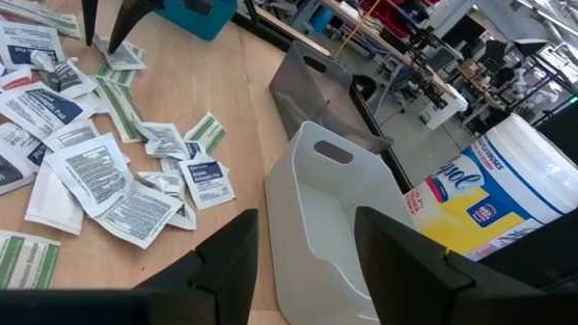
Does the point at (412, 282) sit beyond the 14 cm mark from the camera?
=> No
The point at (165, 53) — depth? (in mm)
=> Approximately 430 mm
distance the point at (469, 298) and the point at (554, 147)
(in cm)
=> Approximately 36.6 cm
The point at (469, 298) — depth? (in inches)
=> Approximately 2.2 in
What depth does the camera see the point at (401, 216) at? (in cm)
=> Approximately 37.3 cm
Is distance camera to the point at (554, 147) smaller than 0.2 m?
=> No
